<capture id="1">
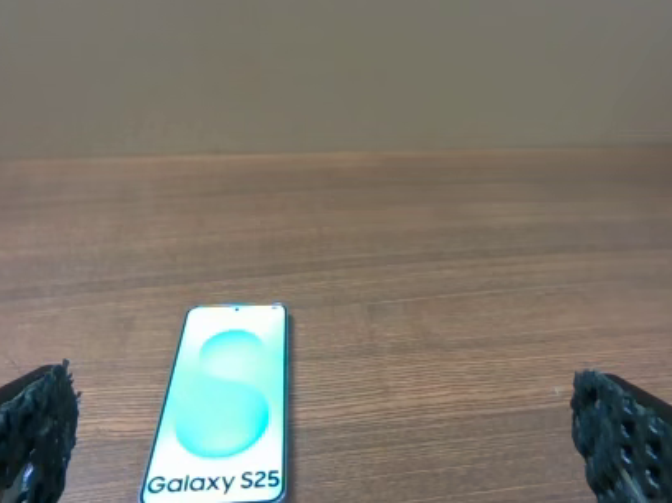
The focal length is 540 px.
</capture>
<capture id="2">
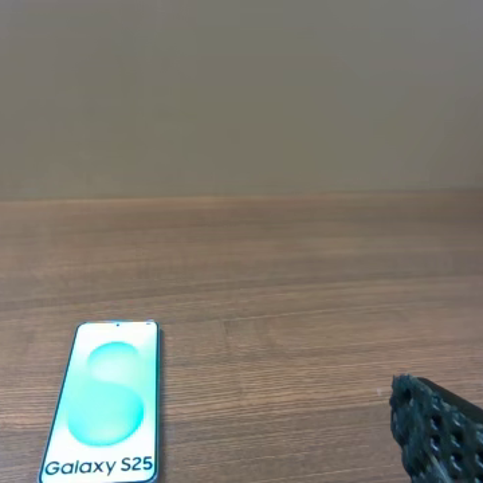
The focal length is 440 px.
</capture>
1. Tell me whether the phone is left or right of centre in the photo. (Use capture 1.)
Left
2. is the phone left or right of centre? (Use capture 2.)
Left
